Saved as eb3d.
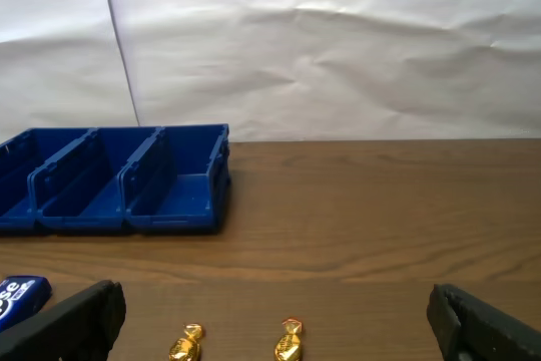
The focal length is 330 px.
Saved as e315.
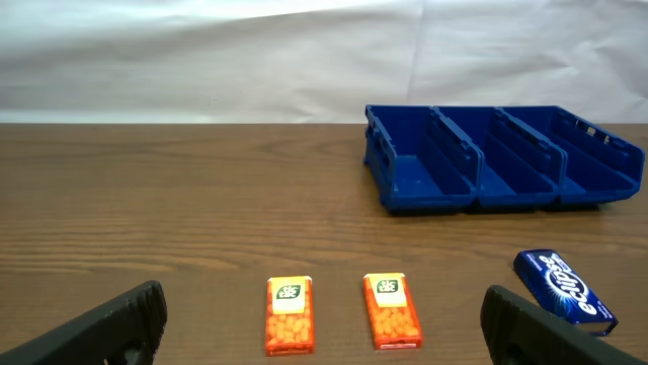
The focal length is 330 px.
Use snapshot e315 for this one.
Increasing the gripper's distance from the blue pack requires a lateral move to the left.
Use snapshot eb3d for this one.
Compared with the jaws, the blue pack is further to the left in the image.
